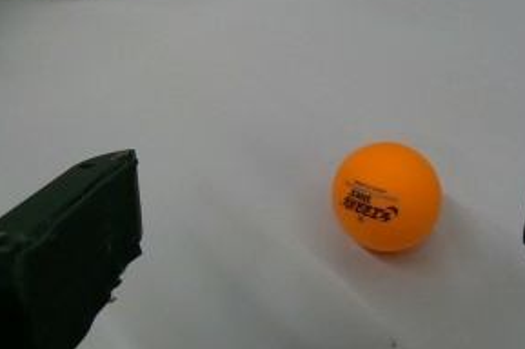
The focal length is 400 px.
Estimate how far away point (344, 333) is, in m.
0.133
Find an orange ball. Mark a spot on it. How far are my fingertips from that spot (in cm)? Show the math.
Where the fingertips would meet: at (323, 155), depth ≈ 11.2 cm
Orange ball: at (387, 189), depth ≈ 12.8 cm
Ahead = object depth - fingertip depth = 12.8 - 11.2 = 1.6 cm
Right of the fingertips ≈ 2.2 cm
Down from the fingertips ≈ 1.2 cm
Distance = sqrt(ahead^2 + right^2 + down^2) = sqrt(1.6^2 + 2.2^2 + 1.2^2) = 3.0 cm
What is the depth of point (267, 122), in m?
0.202
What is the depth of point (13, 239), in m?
0.057
